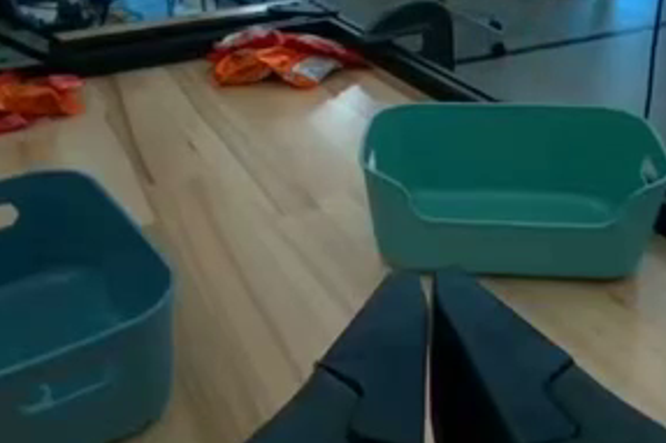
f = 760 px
What would you say the width of the teal bin at (516,189) is, in centimeters? Number only. -> 14.1
From the camera's point of view, which is nearer: the blue bin at (31,304) or the teal bin at (516,189)? -> blue bin
How far from the teal bin at (516,189) is the blue bin at (31,304), in centimeters? Number only. -> 28.0
